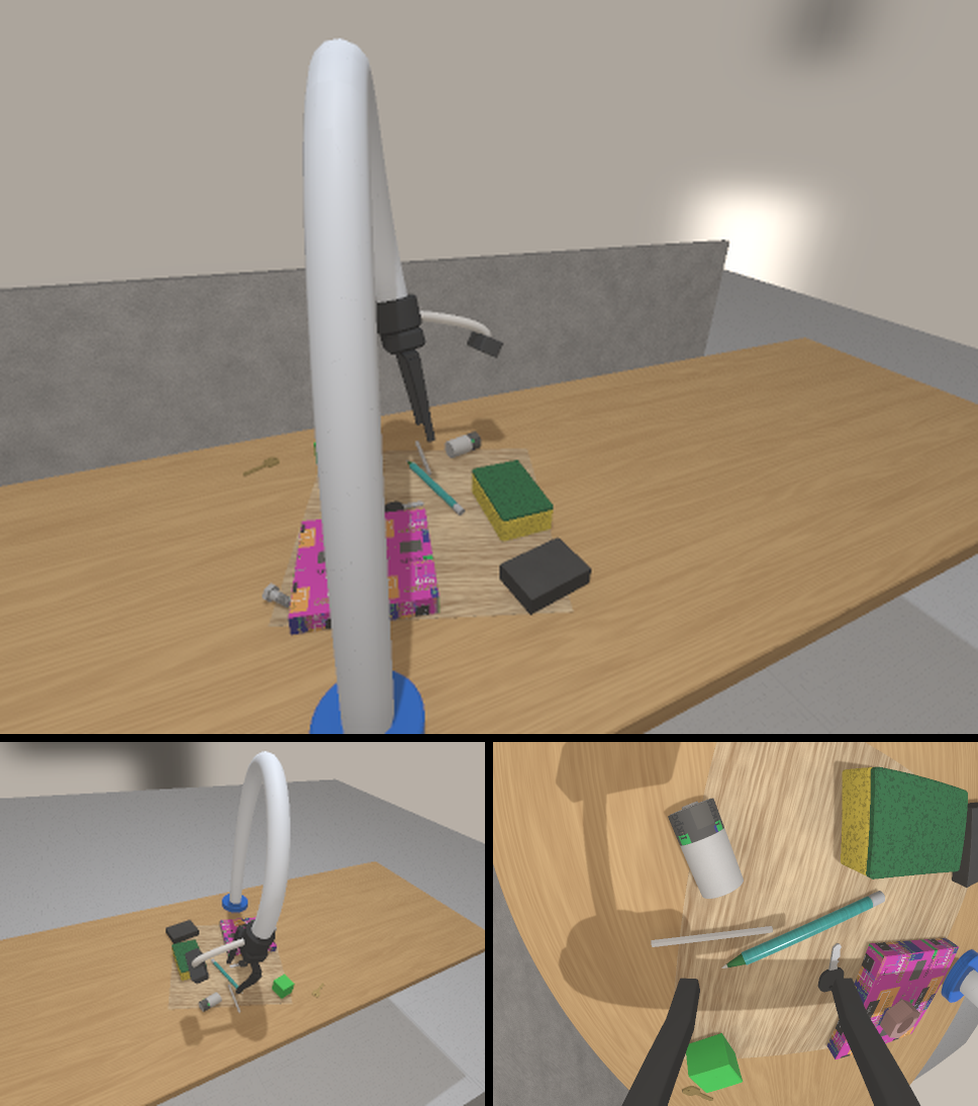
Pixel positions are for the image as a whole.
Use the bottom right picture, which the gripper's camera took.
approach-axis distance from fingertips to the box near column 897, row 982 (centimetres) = 6
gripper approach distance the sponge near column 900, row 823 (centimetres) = 6
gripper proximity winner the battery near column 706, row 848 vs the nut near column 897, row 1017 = battery
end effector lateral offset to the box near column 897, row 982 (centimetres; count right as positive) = 13
